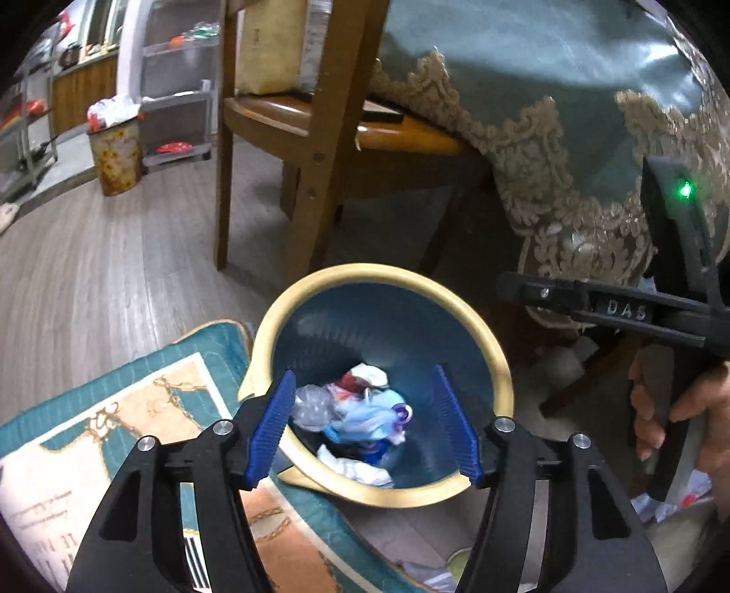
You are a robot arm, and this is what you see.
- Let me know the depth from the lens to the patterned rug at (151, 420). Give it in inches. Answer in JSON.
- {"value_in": 6.8}
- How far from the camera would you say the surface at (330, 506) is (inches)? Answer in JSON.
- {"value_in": 7.1}
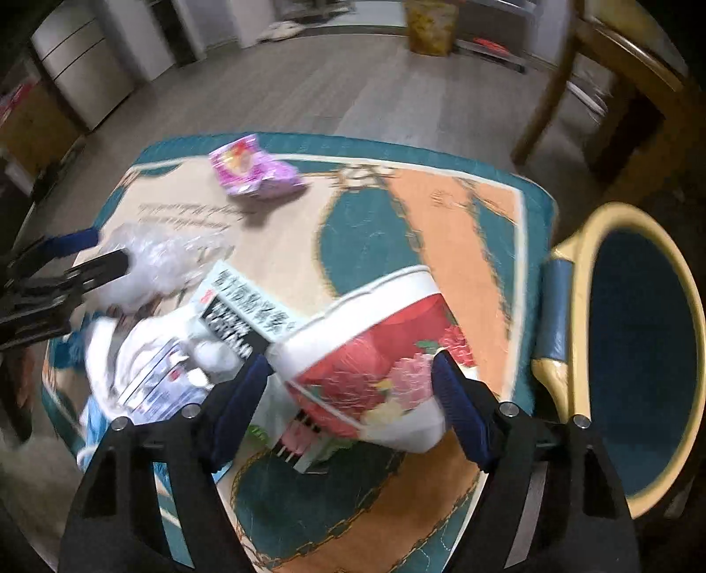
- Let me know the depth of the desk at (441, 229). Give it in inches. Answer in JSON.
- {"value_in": 6.8}
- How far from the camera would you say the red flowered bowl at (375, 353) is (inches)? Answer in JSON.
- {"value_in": 4.4}
